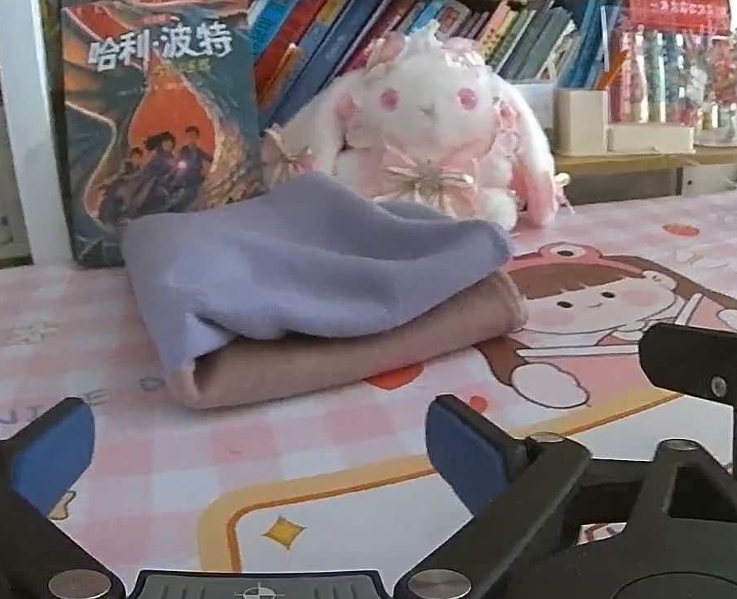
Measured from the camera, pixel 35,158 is 18.2 in away.
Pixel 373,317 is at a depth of 11.5 in.
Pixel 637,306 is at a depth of 14.6 in.
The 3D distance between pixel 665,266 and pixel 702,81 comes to 15.1 in.
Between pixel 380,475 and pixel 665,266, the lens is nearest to pixel 380,475.
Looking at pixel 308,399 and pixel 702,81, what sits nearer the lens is pixel 308,399.
